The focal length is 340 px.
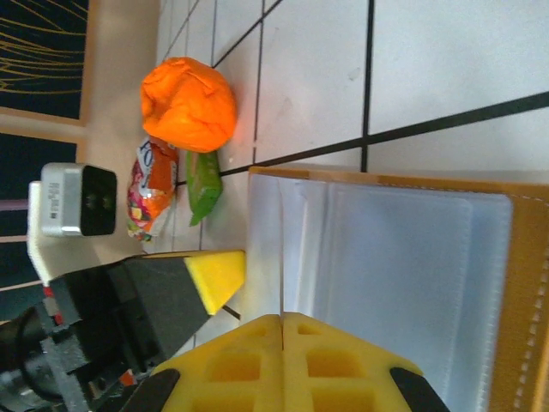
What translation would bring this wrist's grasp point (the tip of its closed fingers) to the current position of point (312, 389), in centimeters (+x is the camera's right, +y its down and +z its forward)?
(0.5, -0.4, -3.5)

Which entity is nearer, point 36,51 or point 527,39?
point 527,39

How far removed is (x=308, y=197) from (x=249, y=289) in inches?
2.84

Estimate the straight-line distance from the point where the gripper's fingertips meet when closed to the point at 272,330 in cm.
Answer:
1.4

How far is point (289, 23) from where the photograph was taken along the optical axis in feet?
0.634

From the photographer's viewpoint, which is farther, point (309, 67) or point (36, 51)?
point (36, 51)

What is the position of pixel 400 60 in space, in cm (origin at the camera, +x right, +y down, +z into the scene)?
(4.6, -5.4, 12.3)

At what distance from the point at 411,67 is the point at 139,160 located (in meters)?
0.356

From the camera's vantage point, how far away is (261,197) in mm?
173

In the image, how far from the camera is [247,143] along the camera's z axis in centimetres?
23.2

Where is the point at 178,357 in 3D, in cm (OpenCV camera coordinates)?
(-1.9, 3.0, 6.9)

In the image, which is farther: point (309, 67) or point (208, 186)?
point (208, 186)

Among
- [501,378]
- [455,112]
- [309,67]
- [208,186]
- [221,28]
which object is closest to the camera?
[501,378]

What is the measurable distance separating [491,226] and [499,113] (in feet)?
0.104

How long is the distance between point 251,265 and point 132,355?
0.081m

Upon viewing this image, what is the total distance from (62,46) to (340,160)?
65.4 cm

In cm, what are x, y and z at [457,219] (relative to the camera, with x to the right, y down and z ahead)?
(5.1, 0.3, 9.3)

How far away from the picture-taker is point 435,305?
9.6 cm

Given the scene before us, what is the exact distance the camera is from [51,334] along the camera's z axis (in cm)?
16.0

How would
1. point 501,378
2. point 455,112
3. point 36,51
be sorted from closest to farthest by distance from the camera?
point 501,378 → point 455,112 → point 36,51

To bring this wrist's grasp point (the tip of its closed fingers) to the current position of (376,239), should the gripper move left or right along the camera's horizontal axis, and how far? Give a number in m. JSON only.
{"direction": "right", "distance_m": 0.032}

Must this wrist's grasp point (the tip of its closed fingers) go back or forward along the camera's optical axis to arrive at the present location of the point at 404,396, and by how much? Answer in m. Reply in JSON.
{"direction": "back", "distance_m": 0.038}

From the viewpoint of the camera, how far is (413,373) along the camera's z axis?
0.201ft

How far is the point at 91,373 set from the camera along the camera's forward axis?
0.164m

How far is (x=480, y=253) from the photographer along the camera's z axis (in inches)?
3.40

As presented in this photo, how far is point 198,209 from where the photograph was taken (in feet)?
0.898

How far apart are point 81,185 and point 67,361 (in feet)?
0.294
